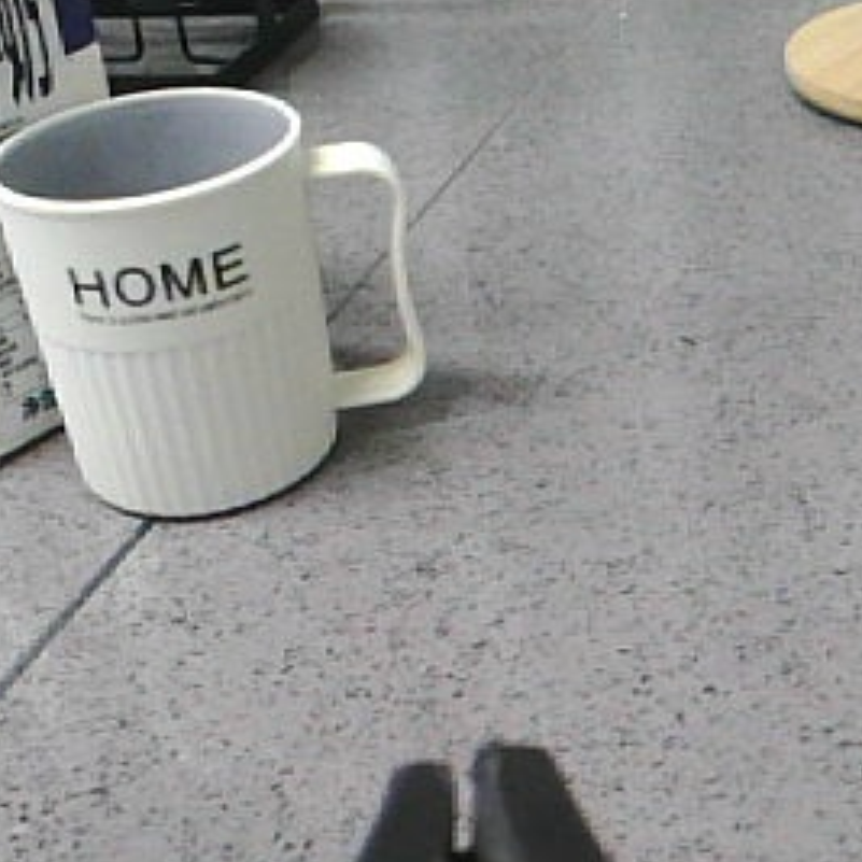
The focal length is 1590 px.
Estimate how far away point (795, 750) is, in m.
0.336
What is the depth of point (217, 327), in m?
0.405
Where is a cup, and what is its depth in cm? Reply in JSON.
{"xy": [150, 208], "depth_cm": 38.3}
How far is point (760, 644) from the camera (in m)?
0.367
